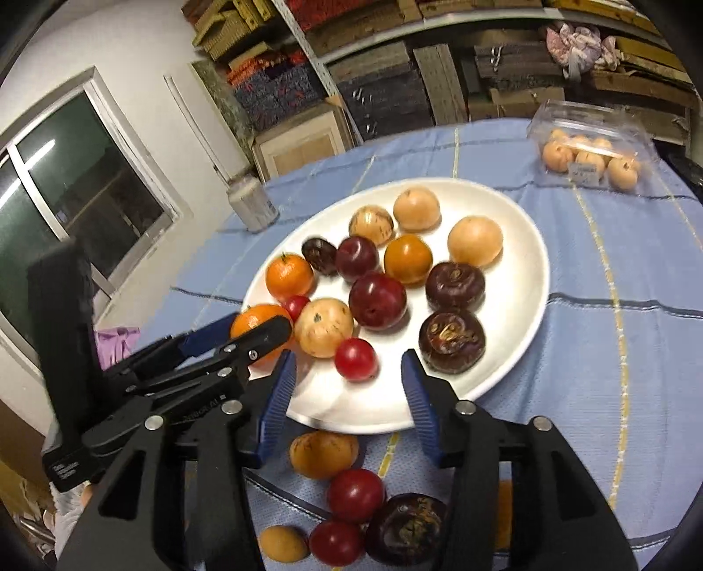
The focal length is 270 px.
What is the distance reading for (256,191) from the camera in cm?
41.7

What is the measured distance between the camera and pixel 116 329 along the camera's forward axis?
70.2 centimetres

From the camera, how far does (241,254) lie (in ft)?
1.398

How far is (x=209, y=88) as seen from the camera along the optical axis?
1.111m

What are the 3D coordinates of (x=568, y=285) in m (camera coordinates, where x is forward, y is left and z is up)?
(0.153, -0.167, 0.003)

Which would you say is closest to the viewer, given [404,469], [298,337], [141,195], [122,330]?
[404,469]

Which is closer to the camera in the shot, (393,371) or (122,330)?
(393,371)

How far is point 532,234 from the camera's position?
159mm

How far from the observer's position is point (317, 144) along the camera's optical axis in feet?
3.982

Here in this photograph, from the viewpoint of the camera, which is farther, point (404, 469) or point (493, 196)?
point (493, 196)

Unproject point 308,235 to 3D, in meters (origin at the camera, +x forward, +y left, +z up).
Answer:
(0.300, 0.044, 0.061)

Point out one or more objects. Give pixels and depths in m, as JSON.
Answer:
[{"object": "small red tomato", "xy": [354, 359], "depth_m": 0.160}]

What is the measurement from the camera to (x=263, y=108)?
1292mm

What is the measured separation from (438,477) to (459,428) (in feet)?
0.275

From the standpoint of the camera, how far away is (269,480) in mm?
154

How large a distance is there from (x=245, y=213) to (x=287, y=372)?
38.8cm

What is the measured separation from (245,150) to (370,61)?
91.0 cm

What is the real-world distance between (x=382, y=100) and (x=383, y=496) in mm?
1366
